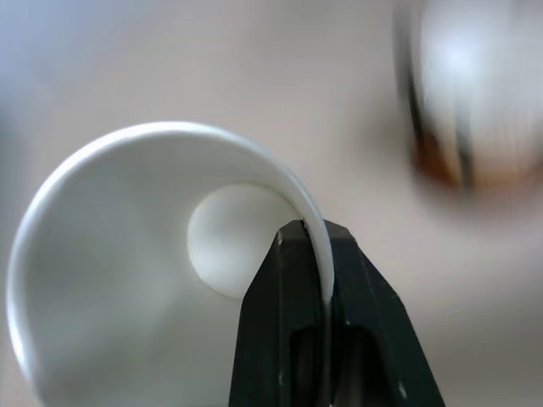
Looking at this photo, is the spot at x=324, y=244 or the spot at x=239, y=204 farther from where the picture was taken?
The spot at x=239, y=204
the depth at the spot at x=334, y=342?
6.2 cm
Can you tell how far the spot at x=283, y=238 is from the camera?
7.4 cm
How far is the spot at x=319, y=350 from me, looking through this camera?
6.1 cm
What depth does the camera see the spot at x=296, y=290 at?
6.3 cm
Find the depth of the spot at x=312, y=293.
6.3 cm
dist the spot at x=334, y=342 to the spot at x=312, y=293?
1.0 cm
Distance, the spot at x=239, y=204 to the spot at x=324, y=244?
5.0 cm
